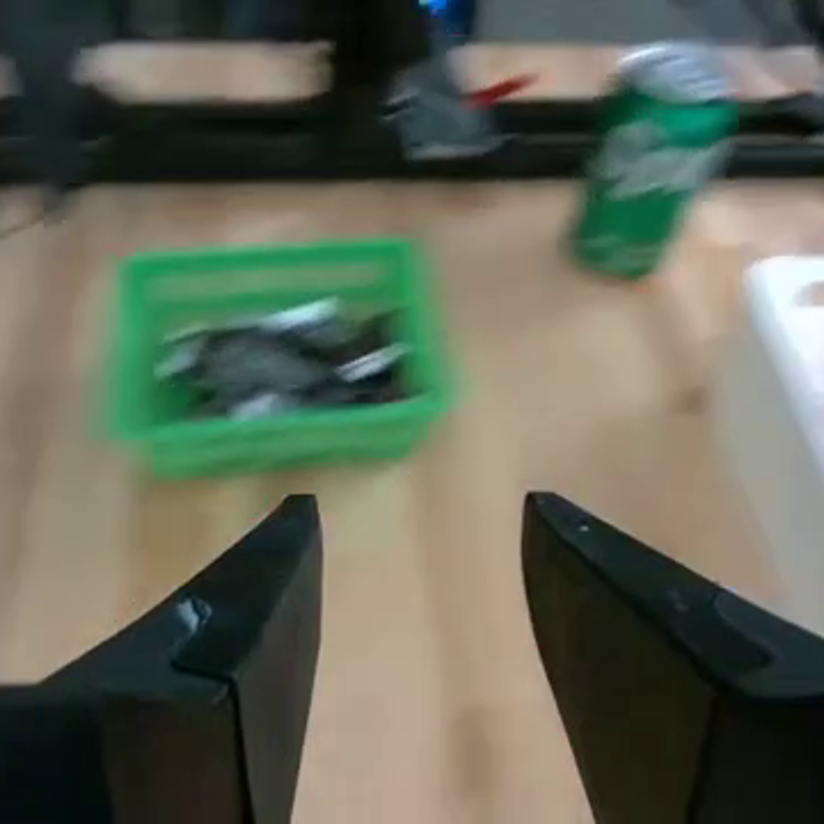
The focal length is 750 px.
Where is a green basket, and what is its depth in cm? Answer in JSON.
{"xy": [214, 284], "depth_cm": 38.6}
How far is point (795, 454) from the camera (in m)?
0.299
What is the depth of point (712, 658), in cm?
6.2
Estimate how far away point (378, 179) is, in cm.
50.4
